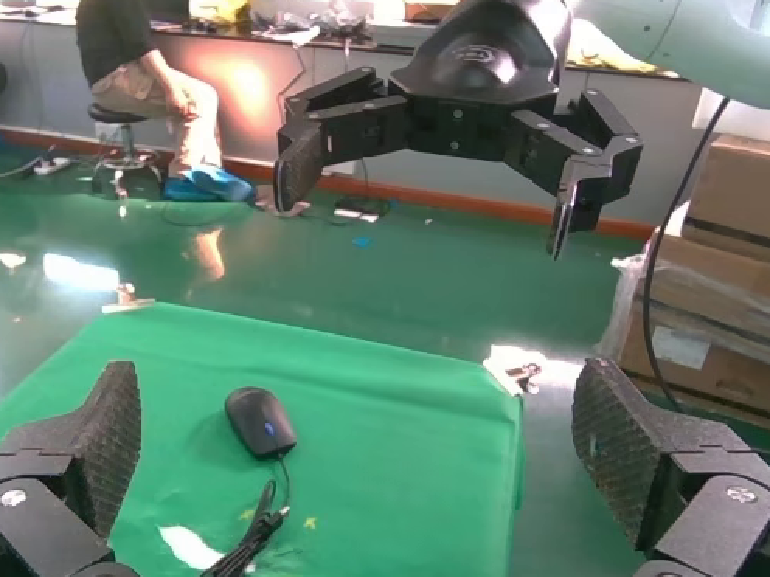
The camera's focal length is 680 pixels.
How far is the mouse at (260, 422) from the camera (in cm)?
75.4
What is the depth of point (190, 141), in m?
3.66
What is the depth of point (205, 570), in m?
0.61
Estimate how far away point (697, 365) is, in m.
1.94
